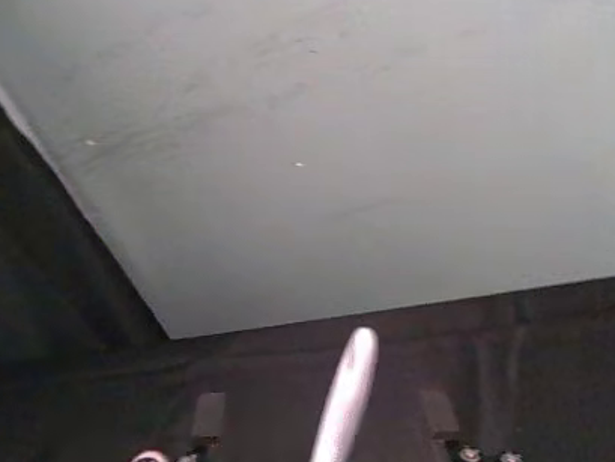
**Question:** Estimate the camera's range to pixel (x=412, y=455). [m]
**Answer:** 0.377 m

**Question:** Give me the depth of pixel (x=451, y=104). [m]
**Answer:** 0.707 m

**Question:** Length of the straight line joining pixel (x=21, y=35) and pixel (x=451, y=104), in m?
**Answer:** 0.629 m

